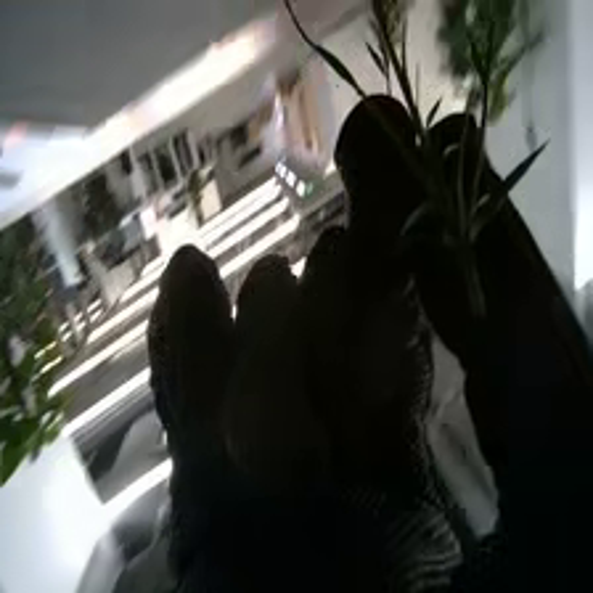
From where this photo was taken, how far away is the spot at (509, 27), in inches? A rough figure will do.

95in

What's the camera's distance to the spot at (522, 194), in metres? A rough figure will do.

2.75m

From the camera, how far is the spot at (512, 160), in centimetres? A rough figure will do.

276cm

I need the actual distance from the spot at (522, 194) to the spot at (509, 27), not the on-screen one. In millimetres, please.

858mm

